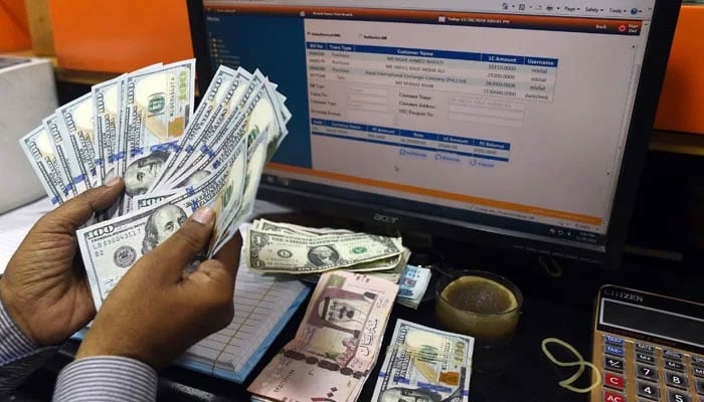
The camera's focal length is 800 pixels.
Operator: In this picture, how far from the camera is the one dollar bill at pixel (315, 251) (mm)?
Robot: about 781 mm
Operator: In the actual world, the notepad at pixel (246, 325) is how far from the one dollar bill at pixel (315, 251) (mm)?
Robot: about 117 mm
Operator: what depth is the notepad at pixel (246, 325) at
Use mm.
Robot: about 695 mm
